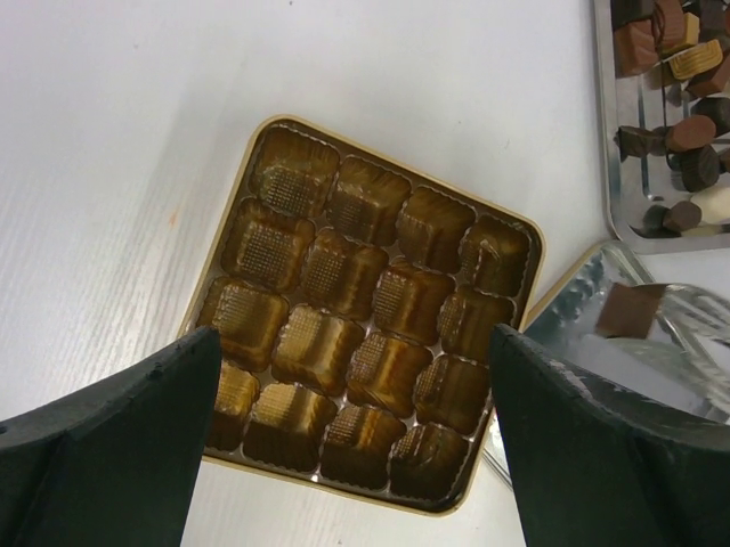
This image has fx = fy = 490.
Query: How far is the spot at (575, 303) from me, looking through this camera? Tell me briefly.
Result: The spot at (575, 303) sits 361 millimetres from the camera.
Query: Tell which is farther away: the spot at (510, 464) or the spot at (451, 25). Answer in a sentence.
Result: Measured from the camera, the farther of the spot at (510, 464) and the spot at (451, 25) is the spot at (451, 25).
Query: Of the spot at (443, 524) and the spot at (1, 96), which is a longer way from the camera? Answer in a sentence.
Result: Of the pair the spot at (443, 524) and the spot at (1, 96), the one farther out is the spot at (443, 524).
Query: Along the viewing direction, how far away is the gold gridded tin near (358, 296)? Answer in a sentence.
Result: The range from the camera to the gold gridded tin near (358, 296) is 308 millimetres.
